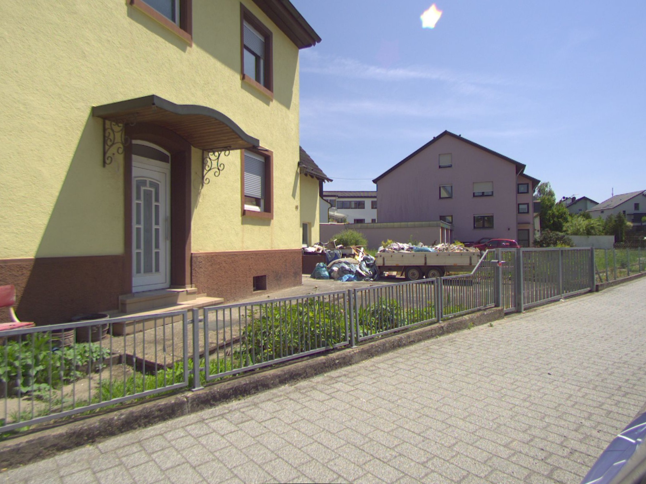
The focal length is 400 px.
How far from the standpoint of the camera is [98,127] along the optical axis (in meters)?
5.25

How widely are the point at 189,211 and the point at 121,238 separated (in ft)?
4.64

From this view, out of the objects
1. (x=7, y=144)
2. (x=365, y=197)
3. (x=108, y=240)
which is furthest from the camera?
(x=365, y=197)

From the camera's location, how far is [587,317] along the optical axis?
764 centimetres

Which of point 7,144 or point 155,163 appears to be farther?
point 155,163

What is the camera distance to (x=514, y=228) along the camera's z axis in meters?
36.0

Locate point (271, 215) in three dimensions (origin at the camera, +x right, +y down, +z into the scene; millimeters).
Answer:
(-1232, -612, 9392)

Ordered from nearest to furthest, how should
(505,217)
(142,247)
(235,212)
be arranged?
(142,247), (235,212), (505,217)

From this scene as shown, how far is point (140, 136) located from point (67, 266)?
7.59 ft

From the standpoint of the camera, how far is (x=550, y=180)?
2769 inches

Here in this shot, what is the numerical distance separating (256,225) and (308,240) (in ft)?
31.8

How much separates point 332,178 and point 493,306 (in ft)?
41.9

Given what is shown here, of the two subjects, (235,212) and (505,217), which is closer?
(235,212)

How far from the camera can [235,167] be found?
8.21 m

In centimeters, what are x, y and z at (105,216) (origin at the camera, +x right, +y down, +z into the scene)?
(-298, -33, 537)

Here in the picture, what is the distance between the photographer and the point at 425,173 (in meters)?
39.1

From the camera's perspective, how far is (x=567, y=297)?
1016 centimetres

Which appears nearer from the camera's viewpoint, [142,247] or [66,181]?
[66,181]

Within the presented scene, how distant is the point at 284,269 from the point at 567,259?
7.18 m

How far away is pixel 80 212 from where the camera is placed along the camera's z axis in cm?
504

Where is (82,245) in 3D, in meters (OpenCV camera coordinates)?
(-3.11, 0.04, 5.08)

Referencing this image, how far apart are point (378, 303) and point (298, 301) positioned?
1.76m

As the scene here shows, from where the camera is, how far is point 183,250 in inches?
268
